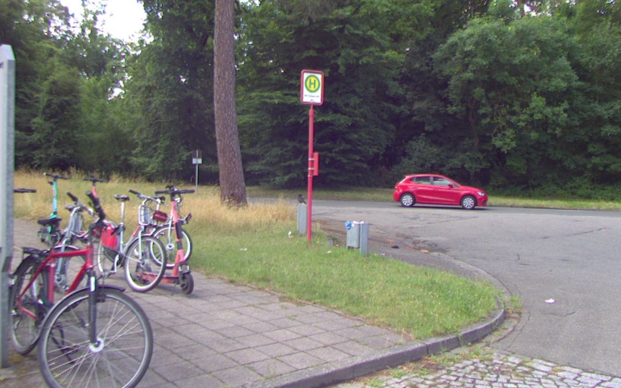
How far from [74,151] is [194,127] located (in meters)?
12.0

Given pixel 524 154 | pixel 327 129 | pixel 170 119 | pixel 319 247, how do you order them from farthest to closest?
pixel 524 154, pixel 170 119, pixel 327 129, pixel 319 247

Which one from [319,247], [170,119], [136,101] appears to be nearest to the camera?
[319,247]

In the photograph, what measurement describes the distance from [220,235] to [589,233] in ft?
33.1

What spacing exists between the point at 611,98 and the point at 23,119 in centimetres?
4112

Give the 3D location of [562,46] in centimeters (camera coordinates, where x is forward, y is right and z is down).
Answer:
(3936, 1667, -946)

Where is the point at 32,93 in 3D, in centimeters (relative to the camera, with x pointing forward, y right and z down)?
(3821, -1895, -657)

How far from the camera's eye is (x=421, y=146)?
39.3 metres

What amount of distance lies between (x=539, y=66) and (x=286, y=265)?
3250 cm

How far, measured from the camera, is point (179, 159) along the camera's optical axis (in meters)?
37.3

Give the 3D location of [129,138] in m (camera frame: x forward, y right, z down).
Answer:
(44.37, -14.17, -4.12)

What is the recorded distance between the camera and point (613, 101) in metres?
38.3

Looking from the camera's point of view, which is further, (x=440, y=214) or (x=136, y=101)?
(x=136, y=101)

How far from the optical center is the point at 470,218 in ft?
67.7

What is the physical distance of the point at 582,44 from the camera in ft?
137

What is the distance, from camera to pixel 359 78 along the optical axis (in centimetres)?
3396

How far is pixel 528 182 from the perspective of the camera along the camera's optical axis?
158ft

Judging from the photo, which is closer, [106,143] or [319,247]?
[319,247]

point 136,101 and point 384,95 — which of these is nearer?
point 136,101

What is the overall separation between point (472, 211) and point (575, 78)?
16.8 m

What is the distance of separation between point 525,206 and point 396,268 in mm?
19870

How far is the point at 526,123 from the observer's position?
134 ft

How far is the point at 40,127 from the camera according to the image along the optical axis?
3963 cm
